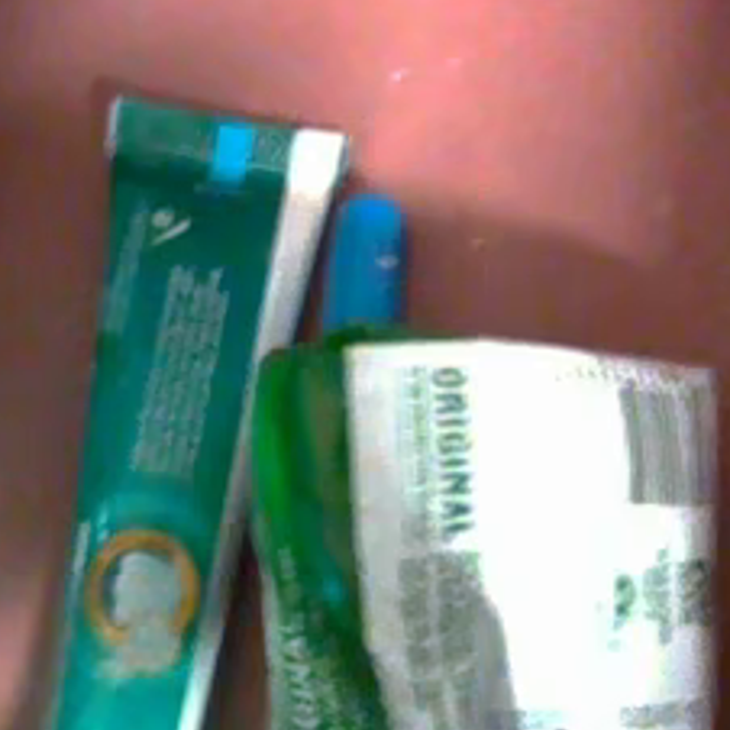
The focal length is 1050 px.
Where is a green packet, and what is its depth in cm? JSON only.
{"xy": [482, 469], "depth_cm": 10.7}
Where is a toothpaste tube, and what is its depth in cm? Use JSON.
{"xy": [224, 185], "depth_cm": 15.3}
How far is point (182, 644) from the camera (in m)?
0.141
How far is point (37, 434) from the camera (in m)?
0.165
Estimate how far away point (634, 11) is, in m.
0.149
